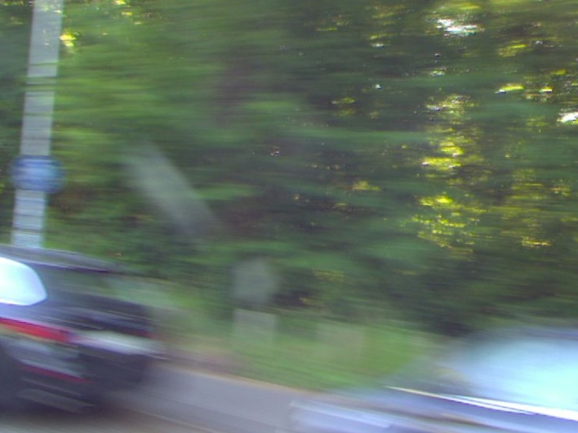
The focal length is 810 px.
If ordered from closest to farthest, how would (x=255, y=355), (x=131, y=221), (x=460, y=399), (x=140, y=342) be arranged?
(x=460, y=399) < (x=140, y=342) < (x=255, y=355) < (x=131, y=221)

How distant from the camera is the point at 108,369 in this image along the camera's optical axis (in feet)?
22.6

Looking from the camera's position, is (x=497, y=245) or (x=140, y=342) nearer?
(x=140, y=342)

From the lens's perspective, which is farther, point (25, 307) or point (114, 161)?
point (114, 161)

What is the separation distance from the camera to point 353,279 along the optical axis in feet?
39.1

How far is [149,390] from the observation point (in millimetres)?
7195

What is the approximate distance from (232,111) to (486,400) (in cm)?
840

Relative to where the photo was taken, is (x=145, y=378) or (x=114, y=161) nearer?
(x=145, y=378)

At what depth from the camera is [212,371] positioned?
10919 millimetres

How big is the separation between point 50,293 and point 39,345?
571 mm

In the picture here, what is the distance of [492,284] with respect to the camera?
1765 centimetres

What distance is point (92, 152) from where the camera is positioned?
1182cm

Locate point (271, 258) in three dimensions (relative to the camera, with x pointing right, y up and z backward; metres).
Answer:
(-0.25, -0.61, -12.08)

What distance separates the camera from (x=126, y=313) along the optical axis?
7160 millimetres

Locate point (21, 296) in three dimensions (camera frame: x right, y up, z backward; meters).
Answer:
(-2.20, -0.65, -6.82)

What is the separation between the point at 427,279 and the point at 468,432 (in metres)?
14.1

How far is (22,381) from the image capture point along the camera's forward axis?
647cm

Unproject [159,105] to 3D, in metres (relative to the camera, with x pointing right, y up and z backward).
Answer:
(-1.75, 1.45, -11.46)

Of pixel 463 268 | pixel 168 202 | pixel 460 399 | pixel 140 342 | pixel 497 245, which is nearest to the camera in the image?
pixel 460 399

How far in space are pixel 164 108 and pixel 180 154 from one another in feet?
3.37

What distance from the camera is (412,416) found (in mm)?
4549

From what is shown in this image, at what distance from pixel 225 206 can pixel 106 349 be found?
541cm

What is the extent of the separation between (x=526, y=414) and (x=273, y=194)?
394 inches
